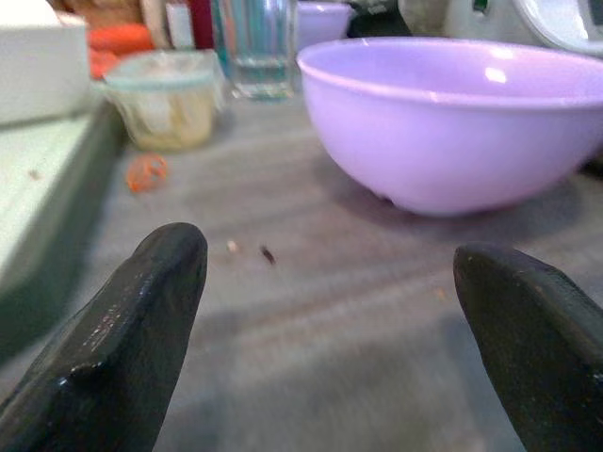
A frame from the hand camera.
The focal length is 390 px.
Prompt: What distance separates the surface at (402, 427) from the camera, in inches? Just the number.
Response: 3.6

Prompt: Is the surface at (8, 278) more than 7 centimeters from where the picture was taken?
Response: yes

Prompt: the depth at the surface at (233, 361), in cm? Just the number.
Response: 10.6

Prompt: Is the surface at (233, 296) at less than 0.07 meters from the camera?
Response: no

